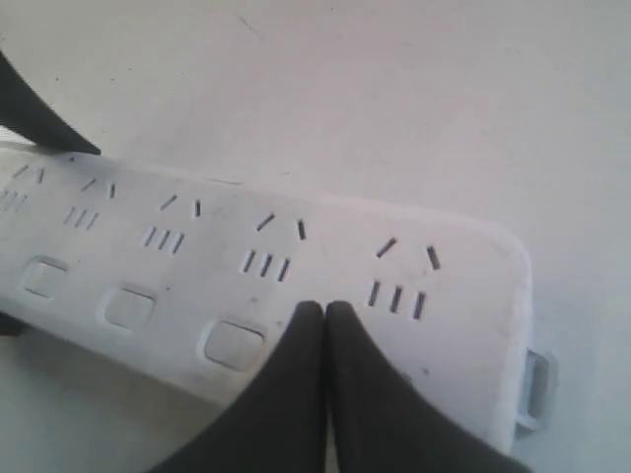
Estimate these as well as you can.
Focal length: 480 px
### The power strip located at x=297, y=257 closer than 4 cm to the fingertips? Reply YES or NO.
YES.

